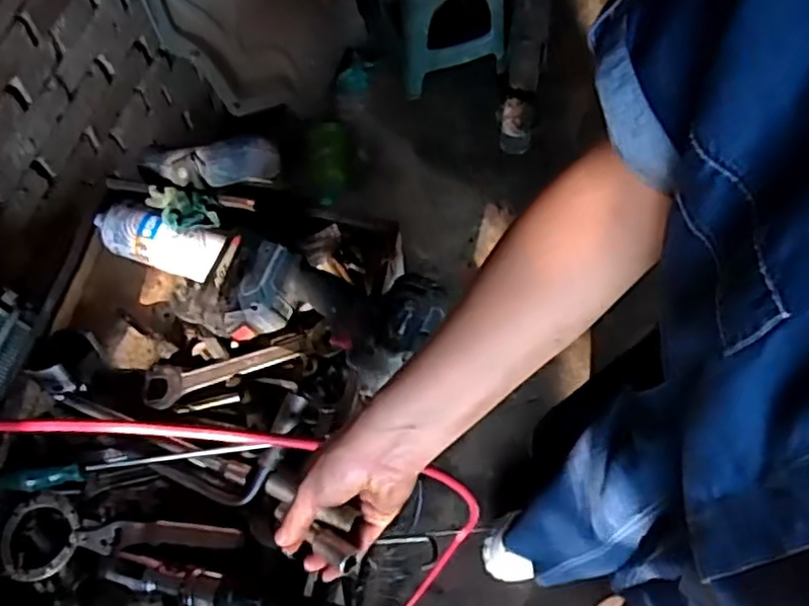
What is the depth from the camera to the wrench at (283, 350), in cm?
77.5
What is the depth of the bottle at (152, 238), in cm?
81.4
